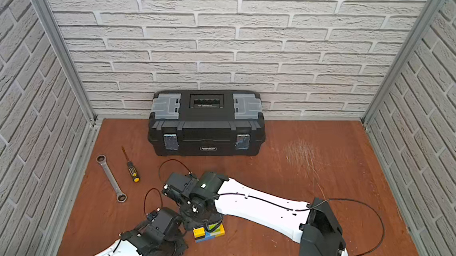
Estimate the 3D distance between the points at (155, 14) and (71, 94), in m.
0.465
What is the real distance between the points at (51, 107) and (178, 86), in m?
0.459
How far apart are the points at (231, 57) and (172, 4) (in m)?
0.271
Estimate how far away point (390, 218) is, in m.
0.951
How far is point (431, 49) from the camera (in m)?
0.904
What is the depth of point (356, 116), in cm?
125.3
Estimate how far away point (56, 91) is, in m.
0.994
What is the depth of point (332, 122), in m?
1.220
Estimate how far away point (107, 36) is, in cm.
98.9
